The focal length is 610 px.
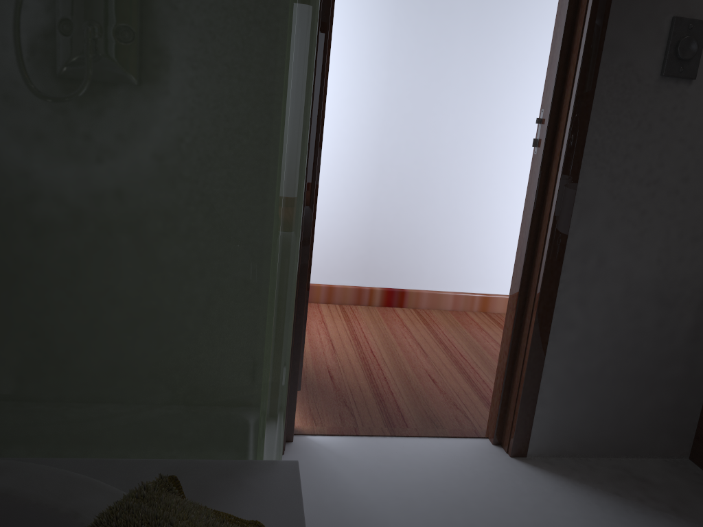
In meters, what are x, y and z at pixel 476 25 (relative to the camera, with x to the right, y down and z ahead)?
(0.66, -1.26, 3.21)

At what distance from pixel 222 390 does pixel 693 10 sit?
1685mm

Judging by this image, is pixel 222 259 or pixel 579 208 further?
pixel 579 208

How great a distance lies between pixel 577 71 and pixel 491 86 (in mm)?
1610

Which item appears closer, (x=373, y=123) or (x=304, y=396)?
(x=304, y=396)

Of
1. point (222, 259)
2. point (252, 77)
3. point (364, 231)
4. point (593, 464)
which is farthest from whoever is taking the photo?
point (364, 231)

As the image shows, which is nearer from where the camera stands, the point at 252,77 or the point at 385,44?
the point at 252,77

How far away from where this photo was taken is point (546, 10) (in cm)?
325

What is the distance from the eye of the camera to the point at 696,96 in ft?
5.94

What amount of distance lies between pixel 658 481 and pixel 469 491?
66 centimetres

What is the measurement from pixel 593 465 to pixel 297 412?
102cm

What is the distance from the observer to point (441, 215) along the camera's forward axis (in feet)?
11.3

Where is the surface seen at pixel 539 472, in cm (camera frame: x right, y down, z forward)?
(60, 67, 195)

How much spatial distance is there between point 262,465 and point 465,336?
2.24 metres

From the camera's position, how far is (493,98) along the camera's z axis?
10.9 ft

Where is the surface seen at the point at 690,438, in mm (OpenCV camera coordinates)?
(1178, 609, 2112)

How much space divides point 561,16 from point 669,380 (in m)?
1.23

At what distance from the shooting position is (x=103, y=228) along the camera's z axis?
3.06 feet

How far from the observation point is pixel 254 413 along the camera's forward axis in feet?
3.42

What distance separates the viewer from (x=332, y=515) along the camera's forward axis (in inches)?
64.3

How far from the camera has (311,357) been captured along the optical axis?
267 centimetres

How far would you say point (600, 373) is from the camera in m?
2.00

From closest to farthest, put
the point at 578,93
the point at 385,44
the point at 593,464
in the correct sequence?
the point at 578,93, the point at 593,464, the point at 385,44
